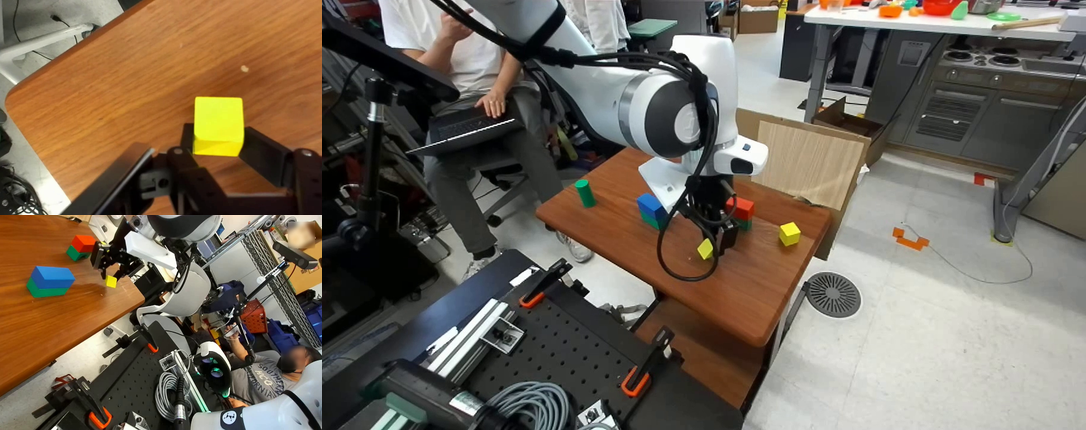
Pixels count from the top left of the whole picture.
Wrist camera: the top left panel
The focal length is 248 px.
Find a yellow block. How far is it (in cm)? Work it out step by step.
Pixel: (219, 118)
Opposite edges: (218, 155), (220, 97)
Size in the image = sqrt((220 - 218)^2 + (155 - 97)^2) = 58 px
True size ≈ 3.7 cm
Distance from the camera = focal length * true size / size in the image = 248 * 3.7 / 58 = 15.8 cm
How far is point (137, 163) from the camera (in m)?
0.112
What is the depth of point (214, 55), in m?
0.174
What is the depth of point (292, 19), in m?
0.161
